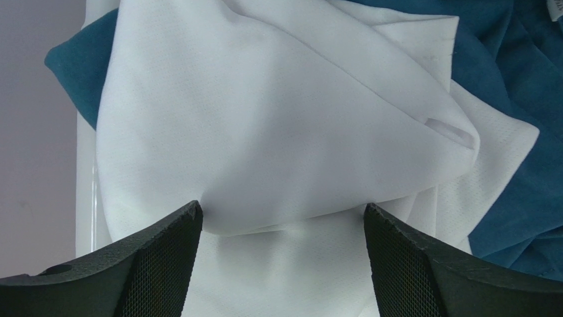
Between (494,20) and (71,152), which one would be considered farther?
(71,152)

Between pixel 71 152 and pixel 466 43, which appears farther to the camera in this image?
pixel 71 152

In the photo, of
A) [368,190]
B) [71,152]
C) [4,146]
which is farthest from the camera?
[71,152]

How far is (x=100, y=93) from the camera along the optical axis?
169 mm

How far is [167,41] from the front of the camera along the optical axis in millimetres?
142

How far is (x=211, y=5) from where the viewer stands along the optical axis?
0.136 metres

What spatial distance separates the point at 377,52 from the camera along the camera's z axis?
0.436 feet

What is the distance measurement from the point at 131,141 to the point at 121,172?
0.054 ft

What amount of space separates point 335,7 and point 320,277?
118mm

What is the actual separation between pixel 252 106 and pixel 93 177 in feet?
0.359

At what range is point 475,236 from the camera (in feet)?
0.504

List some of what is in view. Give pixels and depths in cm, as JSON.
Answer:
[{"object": "crumpled white t-shirt", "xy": [274, 125], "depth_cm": 13.7}, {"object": "dark teal-blue t-shirt", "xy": [545, 103], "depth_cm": 15.0}]

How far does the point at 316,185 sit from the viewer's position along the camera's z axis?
13.5 centimetres

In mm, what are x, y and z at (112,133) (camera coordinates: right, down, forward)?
(-80, -12, 153)

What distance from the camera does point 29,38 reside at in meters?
0.213

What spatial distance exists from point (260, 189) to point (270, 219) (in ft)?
0.047

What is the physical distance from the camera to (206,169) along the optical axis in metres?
0.146

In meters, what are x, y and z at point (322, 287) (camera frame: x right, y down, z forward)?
(0.019, 0.059, 0.146)
